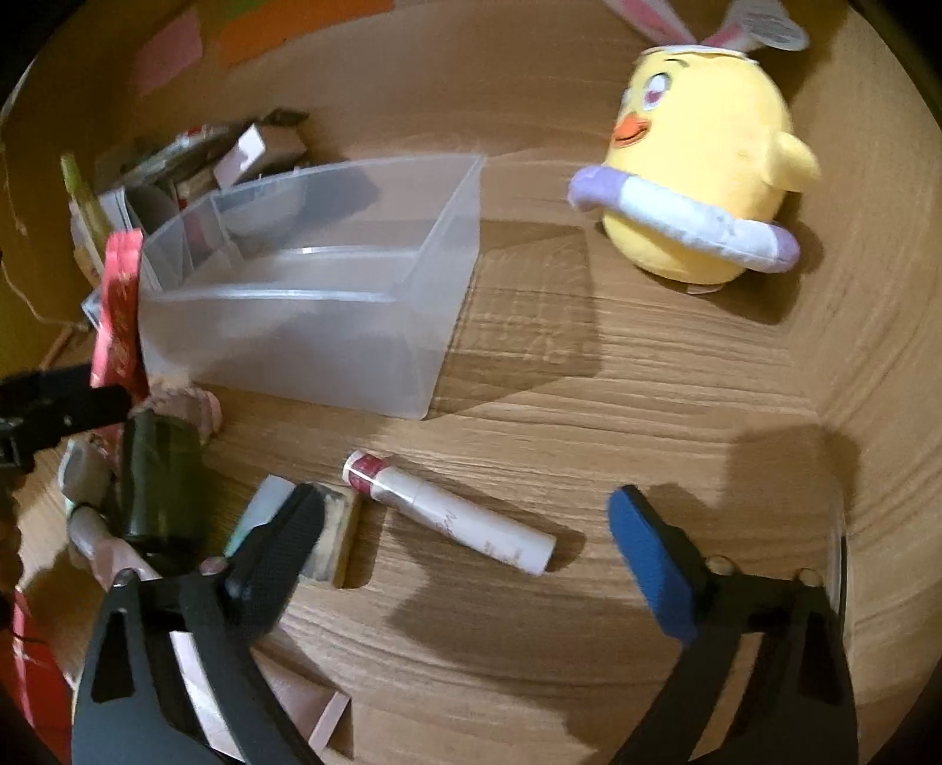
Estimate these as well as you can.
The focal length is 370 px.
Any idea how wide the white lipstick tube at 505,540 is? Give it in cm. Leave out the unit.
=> 1.4
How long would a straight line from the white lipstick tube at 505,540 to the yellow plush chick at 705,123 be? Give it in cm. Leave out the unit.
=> 22.1
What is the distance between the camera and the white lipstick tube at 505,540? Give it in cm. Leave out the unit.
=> 11.5
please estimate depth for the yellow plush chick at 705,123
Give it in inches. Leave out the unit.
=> 4.7
